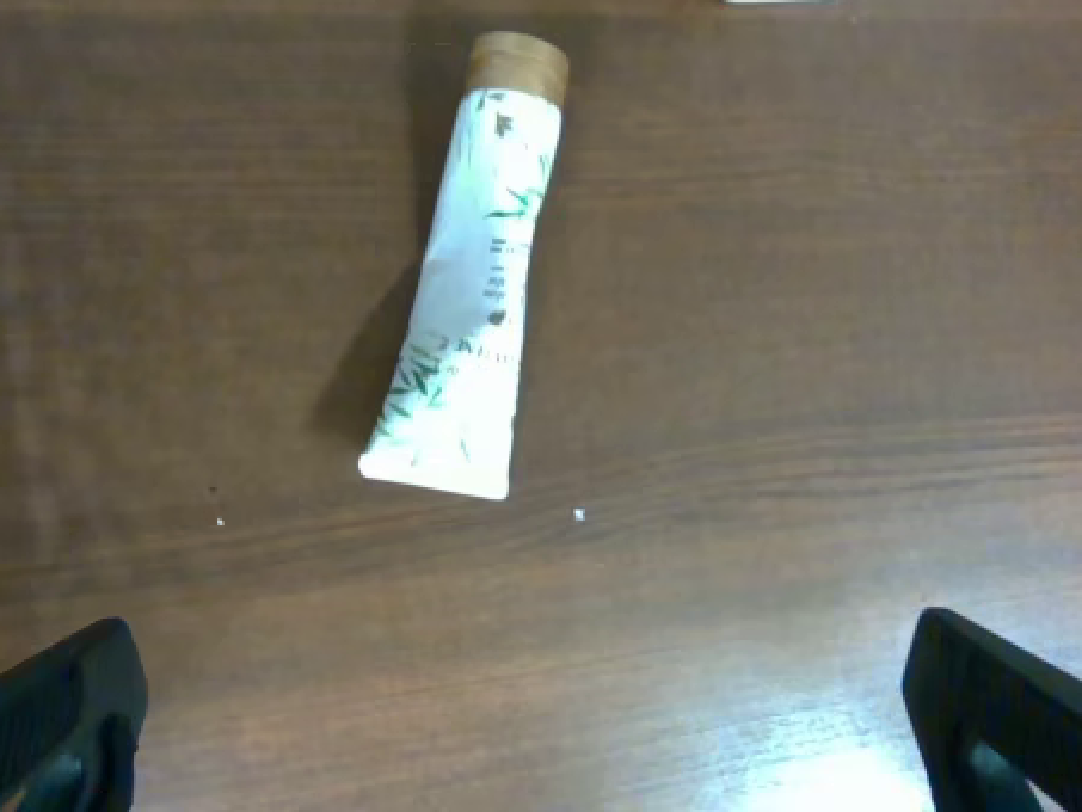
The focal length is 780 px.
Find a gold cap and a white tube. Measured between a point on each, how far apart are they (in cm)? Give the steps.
Gold cap: at (519, 63), depth: about 34.9 cm
White tube: at (440, 445), depth: about 35.4 cm
Difference in the image plane: about 17.6 cm
Depth difference = 35.4 - 34.9 = 0.5 cm
Straight-line distance = sqrt(difference in the image plane^2 + depth difference^2) = sqrt(17.6^2 + 0.5^2) = 17.6 cm
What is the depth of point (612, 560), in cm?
39.9
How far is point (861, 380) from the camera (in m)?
0.435
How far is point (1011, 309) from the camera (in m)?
0.459
